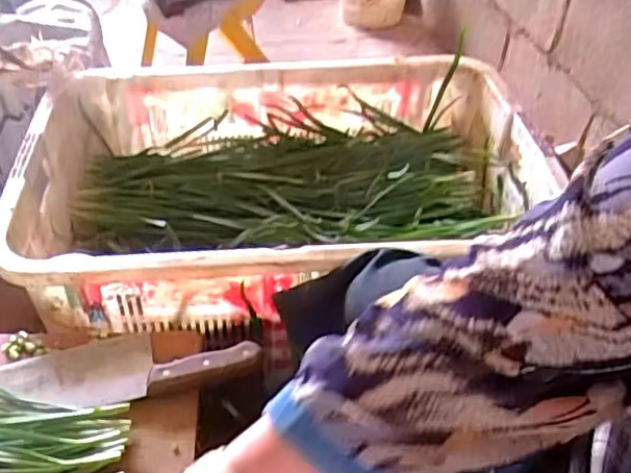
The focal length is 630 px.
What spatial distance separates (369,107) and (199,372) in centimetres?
68.2

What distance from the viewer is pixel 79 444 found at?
1.790 ft

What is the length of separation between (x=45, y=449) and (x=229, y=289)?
0.293 metres

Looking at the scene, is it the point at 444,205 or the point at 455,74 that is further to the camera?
the point at 455,74

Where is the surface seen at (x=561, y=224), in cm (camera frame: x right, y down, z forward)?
(11.3, -0.3, 31.5)

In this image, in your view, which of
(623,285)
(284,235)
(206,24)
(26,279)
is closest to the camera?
(623,285)

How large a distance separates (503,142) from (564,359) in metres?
0.750

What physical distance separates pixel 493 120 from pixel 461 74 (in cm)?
11.6

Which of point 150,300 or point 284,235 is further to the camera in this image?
point 284,235

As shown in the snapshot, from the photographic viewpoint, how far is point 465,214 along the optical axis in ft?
3.247

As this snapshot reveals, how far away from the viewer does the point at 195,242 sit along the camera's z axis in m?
0.949

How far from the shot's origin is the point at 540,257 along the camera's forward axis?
0.323 meters

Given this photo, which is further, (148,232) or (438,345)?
(148,232)

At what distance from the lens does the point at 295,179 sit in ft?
3.437

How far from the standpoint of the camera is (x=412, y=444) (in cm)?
34.5

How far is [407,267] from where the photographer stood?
2.238 feet

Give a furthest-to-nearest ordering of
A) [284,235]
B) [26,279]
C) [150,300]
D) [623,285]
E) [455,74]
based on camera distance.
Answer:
1. [455,74]
2. [284,235]
3. [150,300]
4. [26,279]
5. [623,285]

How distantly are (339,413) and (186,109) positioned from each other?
0.869m

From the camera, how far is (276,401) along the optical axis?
0.378 meters

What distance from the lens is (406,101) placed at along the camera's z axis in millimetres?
1182

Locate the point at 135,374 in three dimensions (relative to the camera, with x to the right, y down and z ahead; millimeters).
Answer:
(-185, 141, 622)

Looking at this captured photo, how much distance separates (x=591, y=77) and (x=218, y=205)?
969mm

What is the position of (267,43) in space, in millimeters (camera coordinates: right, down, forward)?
(-186, -673, 2417)
